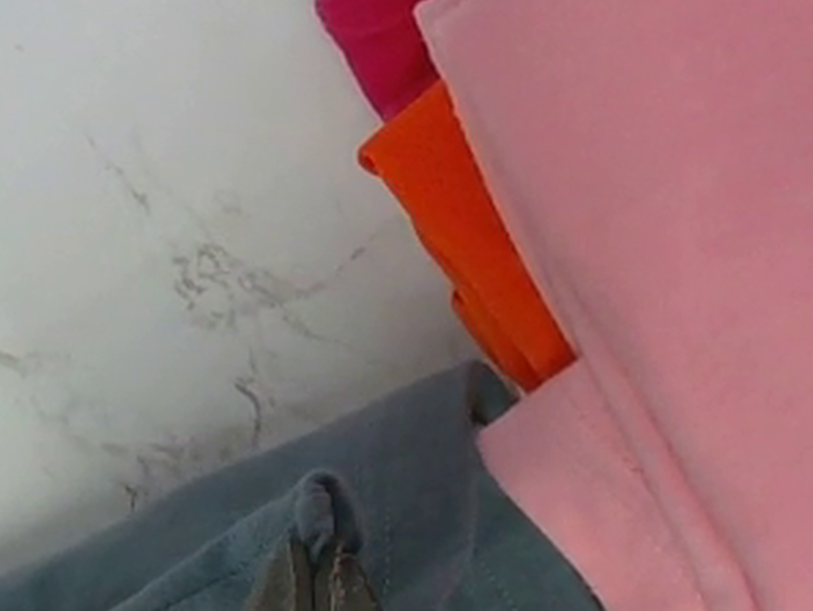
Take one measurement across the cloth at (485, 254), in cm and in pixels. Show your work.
Actual size ≈ 4.7 cm
Endpoints: (397, 116), (558, 368)
Apparent size = √((558 - 397)² + (368 - 116)²) = 299 px
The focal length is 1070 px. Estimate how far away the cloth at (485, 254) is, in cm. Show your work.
Depth = focal length · actual size / apparent size = 1070 · 4.7 / 299 = 16.8 cm
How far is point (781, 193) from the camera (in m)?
0.144
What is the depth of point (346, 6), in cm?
19.0
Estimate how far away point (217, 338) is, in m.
0.236
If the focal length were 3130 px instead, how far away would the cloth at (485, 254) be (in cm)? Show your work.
Depth = focal length · actual size / apparent size = 3130 · 4.7 / 299 = 49.2 cm
